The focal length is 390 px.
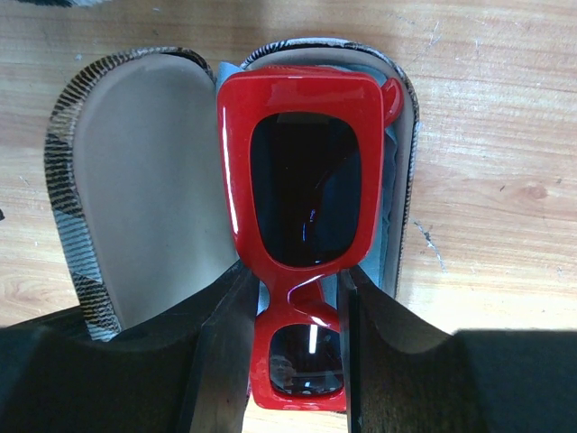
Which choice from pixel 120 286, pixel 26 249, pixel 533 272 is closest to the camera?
pixel 120 286

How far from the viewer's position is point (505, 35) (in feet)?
0.372

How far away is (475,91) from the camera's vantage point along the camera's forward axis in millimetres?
123

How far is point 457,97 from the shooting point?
12.5cm

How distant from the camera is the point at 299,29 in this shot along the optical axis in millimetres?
123

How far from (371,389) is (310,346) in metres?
0.076

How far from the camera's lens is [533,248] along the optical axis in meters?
0.147

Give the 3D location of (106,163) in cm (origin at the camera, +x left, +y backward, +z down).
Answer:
(4.1, -9.1, -1.2)

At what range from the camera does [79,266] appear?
0.092 meters

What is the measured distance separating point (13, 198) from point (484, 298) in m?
0.212

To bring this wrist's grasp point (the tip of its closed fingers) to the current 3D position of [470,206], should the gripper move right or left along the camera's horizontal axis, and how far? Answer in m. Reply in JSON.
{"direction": "right", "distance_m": 0.065}

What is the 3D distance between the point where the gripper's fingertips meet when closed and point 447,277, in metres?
0.065

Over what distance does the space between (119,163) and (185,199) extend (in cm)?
3.0

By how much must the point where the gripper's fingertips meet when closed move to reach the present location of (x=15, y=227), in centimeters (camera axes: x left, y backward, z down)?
(13.0, -3.7, -1.3)

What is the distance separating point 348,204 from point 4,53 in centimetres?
13.5

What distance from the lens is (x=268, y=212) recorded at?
0.118 meters

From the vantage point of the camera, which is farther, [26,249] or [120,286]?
[26,249]

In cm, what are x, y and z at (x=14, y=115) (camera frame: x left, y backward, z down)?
(10.7, -15.7, -3.9)

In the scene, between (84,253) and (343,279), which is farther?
(343,279)

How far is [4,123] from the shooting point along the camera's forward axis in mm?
159

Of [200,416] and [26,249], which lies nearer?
[200,416]

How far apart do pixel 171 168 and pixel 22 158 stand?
0.307 ft

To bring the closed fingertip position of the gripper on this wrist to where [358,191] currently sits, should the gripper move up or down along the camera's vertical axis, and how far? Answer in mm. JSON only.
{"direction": "up", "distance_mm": 26}

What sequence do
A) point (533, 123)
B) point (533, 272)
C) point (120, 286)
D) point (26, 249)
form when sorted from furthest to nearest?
1. point (26, 249)
2. point (533, 272)
3. point (533, 123)
4. point (120, 286)

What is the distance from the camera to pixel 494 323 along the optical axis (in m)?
0.168

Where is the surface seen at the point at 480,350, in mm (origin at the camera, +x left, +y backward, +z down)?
(-16, -32, 11)
